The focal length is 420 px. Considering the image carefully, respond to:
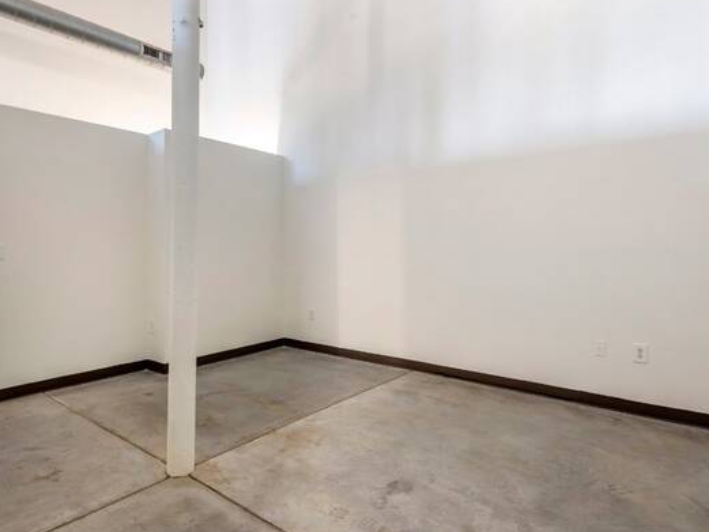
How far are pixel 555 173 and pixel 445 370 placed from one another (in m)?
2.00

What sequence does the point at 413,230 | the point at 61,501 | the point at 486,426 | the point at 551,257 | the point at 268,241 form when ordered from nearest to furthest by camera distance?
the point at 61,501, the point at 486,426, the point at 551,257, the point at 413,230, the point at 268,241

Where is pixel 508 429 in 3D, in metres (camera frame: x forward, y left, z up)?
(2.91, -1.03, -1.10)

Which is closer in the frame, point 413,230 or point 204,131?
point 413,230

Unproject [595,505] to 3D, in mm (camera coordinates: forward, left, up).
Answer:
(2067, -1139, -1137)

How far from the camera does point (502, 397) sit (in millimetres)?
3529

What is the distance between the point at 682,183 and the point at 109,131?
4.67 meters

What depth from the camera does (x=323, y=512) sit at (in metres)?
1.95

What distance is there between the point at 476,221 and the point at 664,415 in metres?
1.99

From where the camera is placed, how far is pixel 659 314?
10.2ft

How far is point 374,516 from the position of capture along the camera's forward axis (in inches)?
76.1

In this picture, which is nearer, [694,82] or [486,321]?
[694,82]

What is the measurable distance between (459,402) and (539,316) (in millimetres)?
984

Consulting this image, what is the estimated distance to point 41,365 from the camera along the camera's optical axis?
3.44 meters

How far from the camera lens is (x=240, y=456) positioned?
2.45 meters

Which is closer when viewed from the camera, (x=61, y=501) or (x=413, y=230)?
(x=61, y=501)

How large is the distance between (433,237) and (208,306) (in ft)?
7.99

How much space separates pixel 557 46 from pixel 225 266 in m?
3.69

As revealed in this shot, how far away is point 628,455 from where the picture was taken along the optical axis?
257 centimetres

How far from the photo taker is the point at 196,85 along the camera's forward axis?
2184 millimetres

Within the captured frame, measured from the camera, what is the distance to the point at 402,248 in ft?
14.2

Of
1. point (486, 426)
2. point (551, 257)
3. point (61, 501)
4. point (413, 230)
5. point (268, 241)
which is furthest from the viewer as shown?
point (268, 241)

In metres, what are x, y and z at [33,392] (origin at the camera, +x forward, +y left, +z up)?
(3.38, 2.65, -1.04)
